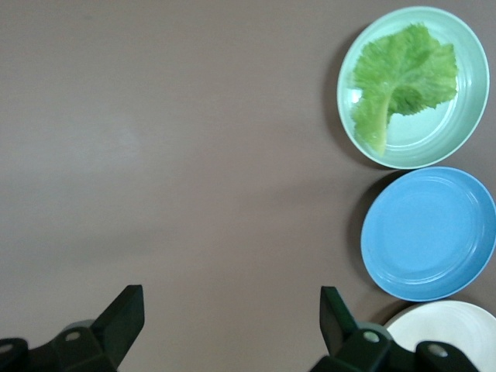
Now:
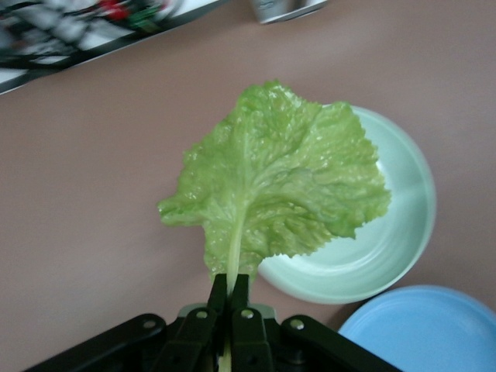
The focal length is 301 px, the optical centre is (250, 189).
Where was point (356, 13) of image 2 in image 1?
out of view
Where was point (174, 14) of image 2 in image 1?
out of view
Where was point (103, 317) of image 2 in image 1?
[209, 146]
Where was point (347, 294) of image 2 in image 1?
[401, 163]
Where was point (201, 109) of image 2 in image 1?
out of view
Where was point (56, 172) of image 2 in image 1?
[184, 12]
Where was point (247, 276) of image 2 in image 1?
on the gripper
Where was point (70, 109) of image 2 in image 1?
out of view
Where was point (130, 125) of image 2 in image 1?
out of view
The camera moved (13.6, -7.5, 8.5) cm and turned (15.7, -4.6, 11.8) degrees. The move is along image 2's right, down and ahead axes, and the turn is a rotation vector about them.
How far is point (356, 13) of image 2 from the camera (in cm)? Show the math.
In image 1: out of view, so can't triangulate
Estimated depth: about 35.2 cm
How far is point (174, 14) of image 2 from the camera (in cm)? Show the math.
In image 1: out of view, so can't triangulate
Estimated depth: about 32.1 cm
